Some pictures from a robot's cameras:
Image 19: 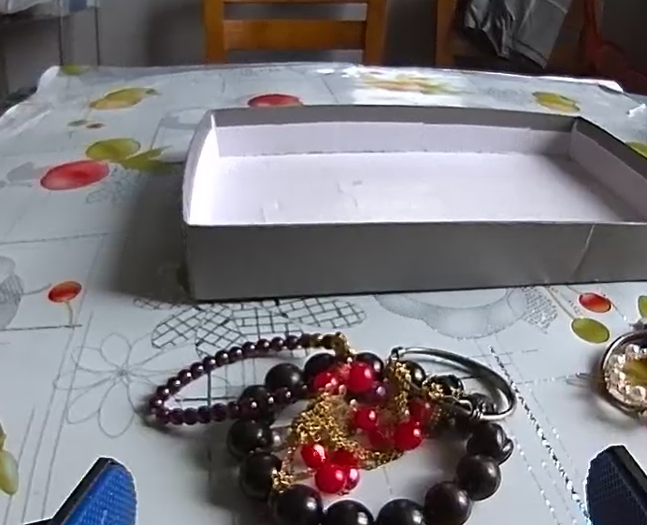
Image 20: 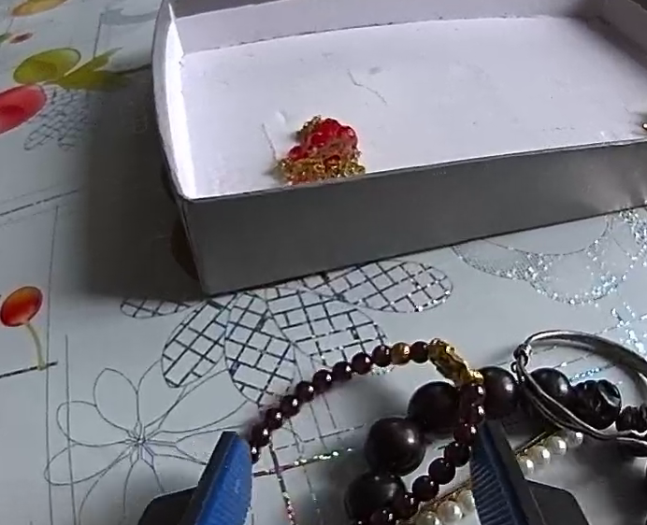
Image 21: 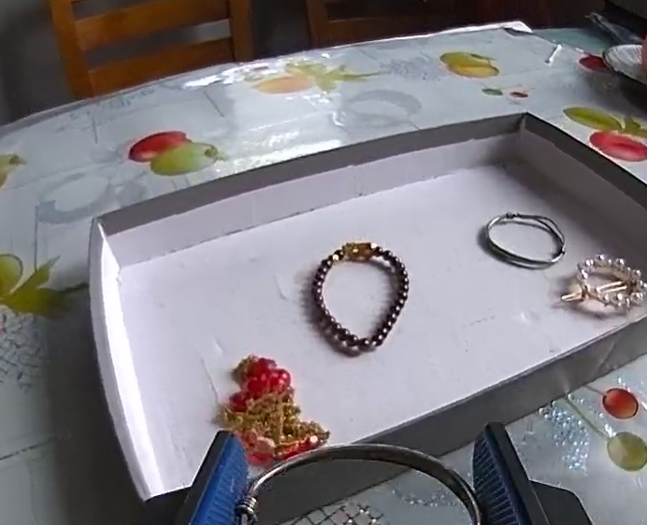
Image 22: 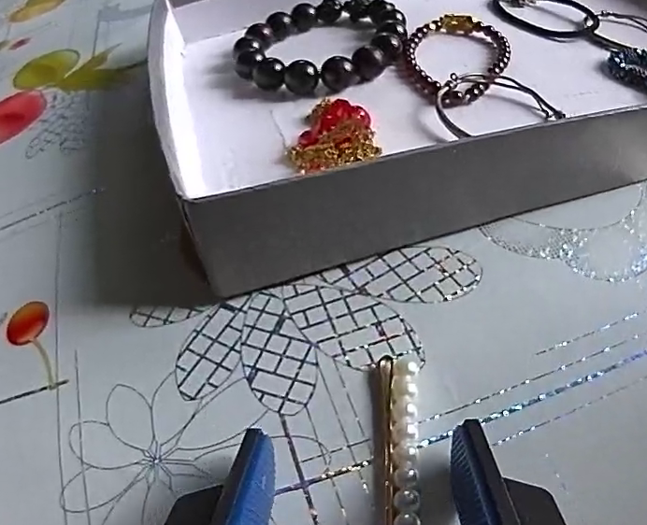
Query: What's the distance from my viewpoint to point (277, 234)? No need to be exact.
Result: I'd estimate 15 centimeters.
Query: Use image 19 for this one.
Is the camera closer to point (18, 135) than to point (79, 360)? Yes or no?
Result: no
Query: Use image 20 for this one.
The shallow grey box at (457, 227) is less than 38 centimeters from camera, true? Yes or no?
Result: yes
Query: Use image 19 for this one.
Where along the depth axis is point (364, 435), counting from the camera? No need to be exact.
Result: Its depth is about 18 centimeters.
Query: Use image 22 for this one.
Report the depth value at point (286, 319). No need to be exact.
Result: Roughly 16 centimeters from the viewpoint.
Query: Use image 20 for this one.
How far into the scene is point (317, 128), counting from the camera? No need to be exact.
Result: 23 centimeters, roughly.
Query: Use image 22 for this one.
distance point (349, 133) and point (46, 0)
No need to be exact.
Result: Estimated: 38 centimeters.
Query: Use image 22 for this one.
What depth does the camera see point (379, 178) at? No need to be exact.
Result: 15 centimeters.
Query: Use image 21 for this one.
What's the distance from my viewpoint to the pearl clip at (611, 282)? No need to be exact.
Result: The pearl clip at (611, 282) sits about 28 centimeters away.
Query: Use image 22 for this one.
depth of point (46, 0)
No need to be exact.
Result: Looks like 42 centimeters.
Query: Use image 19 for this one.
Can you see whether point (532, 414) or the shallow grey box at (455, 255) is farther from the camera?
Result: It would be the shallow grey box at (455, 255).
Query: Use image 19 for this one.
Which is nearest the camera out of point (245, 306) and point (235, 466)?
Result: Point (235, 466) is closer to the camera.
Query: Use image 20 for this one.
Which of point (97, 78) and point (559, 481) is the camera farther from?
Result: Point (97, 78) is the more distant one.
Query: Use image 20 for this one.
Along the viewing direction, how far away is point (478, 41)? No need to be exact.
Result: Roughly 31 centimeters from the viewpoint.
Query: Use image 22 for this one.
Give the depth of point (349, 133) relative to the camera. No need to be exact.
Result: I'd say 20 centimeters.
